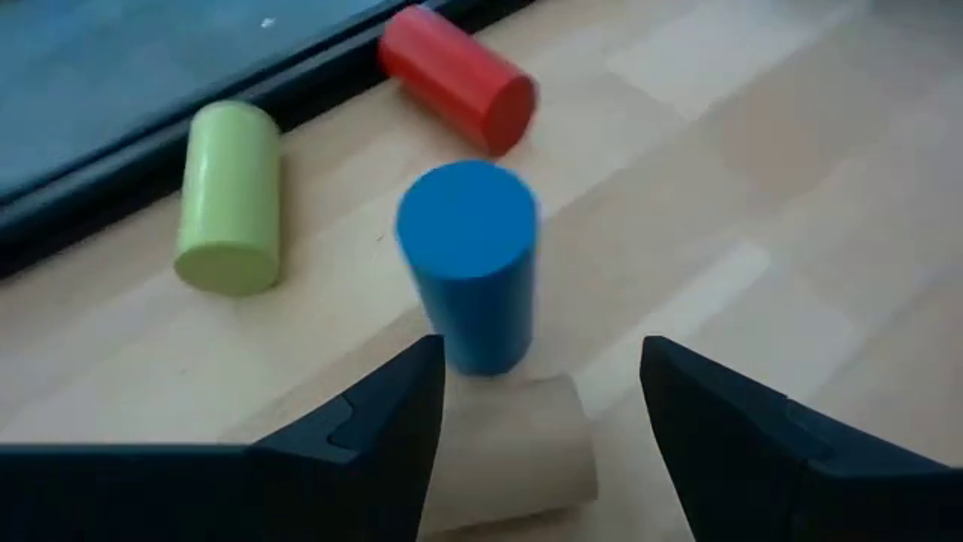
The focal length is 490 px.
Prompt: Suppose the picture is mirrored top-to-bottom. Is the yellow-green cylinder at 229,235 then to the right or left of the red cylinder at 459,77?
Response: left

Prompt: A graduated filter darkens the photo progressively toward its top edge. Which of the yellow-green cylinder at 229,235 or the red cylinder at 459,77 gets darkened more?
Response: the red cylinder

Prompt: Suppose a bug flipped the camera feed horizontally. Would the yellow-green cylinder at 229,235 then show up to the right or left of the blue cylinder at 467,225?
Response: right

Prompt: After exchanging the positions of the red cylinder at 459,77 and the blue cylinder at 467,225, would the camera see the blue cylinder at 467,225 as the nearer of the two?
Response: no

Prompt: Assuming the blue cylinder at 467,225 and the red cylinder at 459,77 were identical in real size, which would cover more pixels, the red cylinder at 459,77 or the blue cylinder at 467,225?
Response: the blue cylinder

